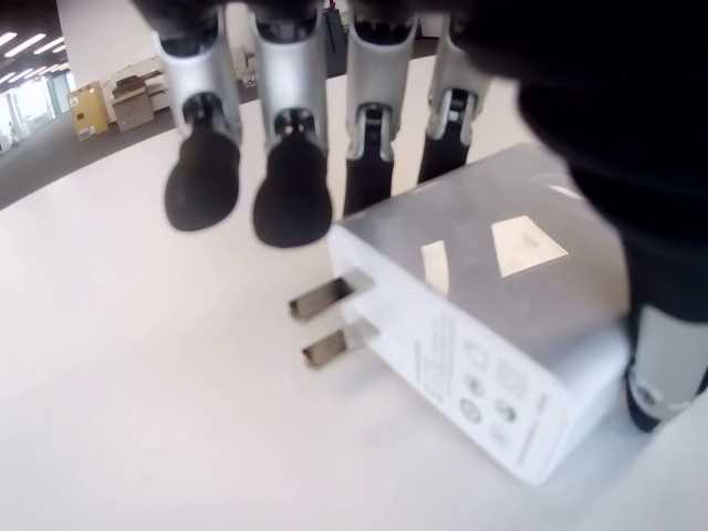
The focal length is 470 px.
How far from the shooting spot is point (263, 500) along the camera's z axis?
8.0 centimetres

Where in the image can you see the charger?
(487, 333)

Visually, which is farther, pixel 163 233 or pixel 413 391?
pixel 163 233

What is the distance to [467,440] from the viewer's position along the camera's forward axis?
8.3 cm

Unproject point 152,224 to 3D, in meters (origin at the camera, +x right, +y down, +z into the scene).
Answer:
(-0.095, -0.024, 0.202)

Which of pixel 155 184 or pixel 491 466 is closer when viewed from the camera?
pixel 491 466

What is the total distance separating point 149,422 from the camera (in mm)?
102

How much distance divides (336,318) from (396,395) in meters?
0.032

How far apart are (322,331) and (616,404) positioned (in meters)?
0.074

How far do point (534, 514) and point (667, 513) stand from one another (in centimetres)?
2.7

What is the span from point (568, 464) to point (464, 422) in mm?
23

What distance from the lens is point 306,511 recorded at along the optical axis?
0.076 meters

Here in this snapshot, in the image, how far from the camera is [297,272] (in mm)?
141

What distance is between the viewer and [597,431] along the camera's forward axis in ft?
0.247

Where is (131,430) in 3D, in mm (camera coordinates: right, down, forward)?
(-55, 39, 100)

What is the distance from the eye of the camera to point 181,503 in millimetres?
81

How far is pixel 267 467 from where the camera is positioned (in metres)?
0.086
